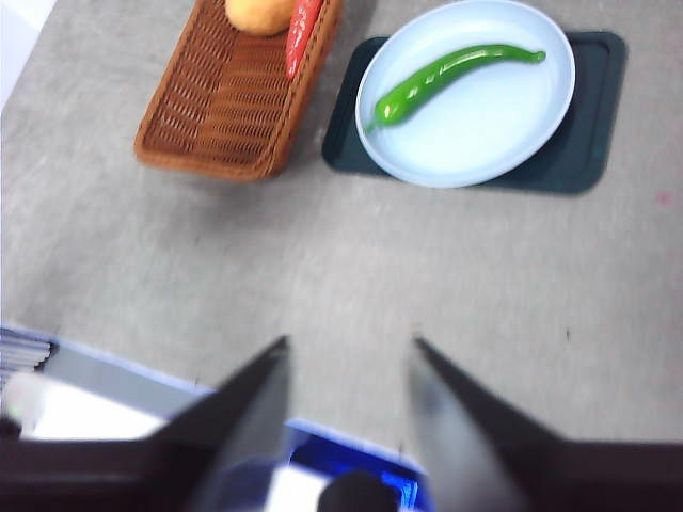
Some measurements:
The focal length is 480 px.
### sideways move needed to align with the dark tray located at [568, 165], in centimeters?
Something like 18.6 centimeters to the right.

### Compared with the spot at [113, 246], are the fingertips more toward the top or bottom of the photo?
The fingertips are closer to the bottom edge than the spot at [113, 246].

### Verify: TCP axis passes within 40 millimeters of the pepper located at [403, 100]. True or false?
False

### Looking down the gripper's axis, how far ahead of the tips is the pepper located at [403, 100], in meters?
0.363 meters ahead.

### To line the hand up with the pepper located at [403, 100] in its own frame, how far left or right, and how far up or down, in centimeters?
You'd move 5.2 centimeters to the right and 4.3 centimeters up.

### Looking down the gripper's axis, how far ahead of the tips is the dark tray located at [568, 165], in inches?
About 11.6 inches.

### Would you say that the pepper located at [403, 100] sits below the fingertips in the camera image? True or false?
False.

